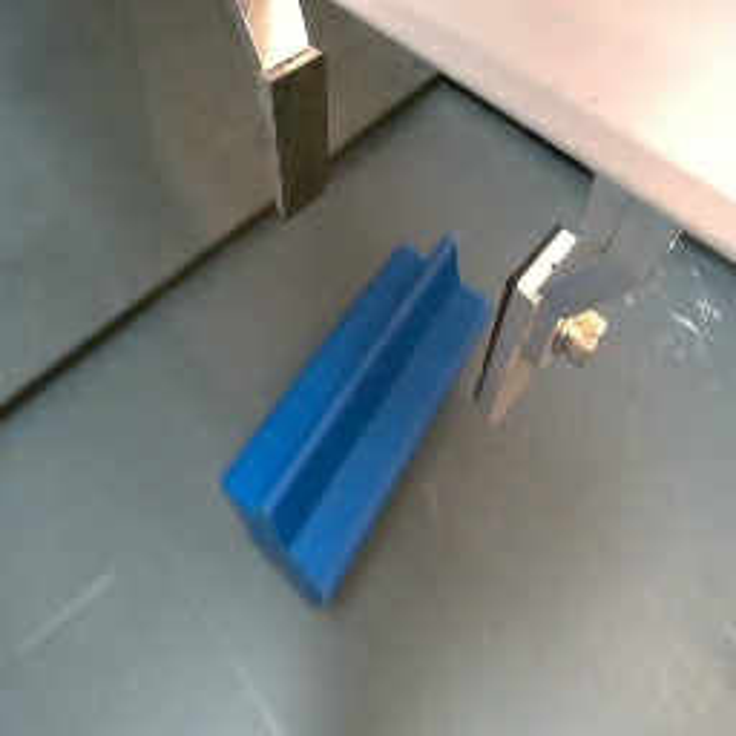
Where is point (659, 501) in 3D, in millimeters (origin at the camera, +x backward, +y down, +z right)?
(-165, 36, 111)

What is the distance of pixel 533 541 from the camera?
157 millimetres

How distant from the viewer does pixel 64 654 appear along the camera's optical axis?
13.8 centimetres

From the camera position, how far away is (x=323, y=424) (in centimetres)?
13.0

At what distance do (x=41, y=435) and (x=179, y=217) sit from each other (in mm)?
87

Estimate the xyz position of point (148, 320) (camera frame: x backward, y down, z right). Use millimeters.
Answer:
(-198, -17, -93)

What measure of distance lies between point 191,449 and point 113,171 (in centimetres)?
9.4

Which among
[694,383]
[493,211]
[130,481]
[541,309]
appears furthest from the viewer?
[493,211]

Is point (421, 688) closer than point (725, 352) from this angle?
Yes

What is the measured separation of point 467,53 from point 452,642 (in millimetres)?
125

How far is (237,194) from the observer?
215 mm

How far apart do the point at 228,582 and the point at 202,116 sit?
0.153 meters

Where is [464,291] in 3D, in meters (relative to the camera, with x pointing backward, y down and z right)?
(-0.172, -0.023, 0.040)

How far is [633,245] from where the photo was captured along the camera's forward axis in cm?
8.7

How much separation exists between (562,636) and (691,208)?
0.117m

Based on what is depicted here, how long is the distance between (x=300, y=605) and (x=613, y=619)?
10.3 cm

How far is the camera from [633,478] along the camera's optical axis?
16.9 centimetres

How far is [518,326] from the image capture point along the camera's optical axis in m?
0.113

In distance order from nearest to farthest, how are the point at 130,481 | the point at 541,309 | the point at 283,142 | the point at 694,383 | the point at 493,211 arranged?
the point at 541,309 < the point at 283,142 < the point at 130,481 < the point at 694,383 < the point at 493,211

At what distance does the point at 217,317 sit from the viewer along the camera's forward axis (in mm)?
200

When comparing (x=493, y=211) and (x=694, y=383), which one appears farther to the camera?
(x=493, y=211)

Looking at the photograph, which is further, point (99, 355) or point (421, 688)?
point (99, 355)

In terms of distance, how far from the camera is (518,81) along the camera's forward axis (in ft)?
0.233
